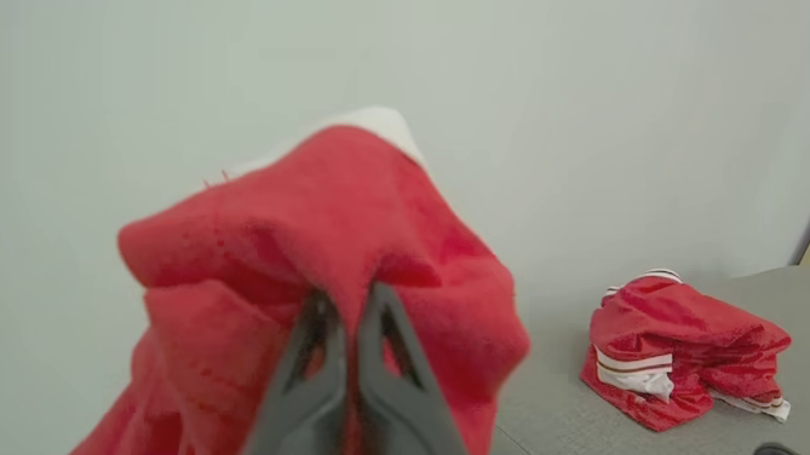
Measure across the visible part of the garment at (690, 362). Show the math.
Actual size ≈ 14.1 cm
Edge pixels: (656, 430), (722, 302)
Size in the image = √((722 - 656)² + (430 - 302)²) = 144 px
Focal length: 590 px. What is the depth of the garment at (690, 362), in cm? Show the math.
Depth = focal length · actual size / size in the image = 590 · 14.1 / 144 = 57.8 cm
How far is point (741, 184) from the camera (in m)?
1.15
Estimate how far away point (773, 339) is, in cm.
55.1
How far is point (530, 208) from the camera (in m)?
0.83
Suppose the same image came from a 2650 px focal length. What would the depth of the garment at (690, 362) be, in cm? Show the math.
Depth = focal length · actual size / size in the image = 2650 · 14.1 / 144 = 259.5 cm
